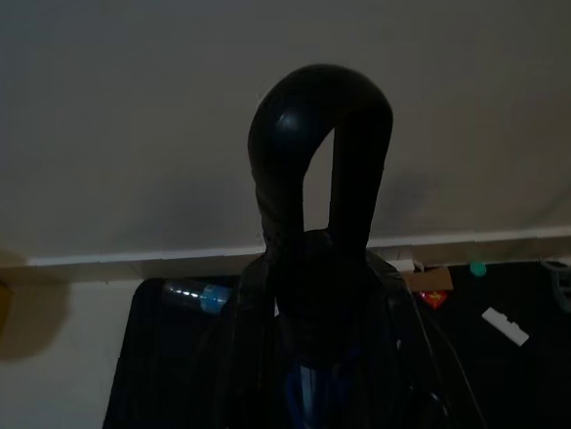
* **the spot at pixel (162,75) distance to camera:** 17.3 inches
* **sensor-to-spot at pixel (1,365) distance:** 31.1 inches
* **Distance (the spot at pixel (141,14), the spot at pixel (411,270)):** 23.6 inches
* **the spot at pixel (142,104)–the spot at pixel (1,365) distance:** 26.2 inches
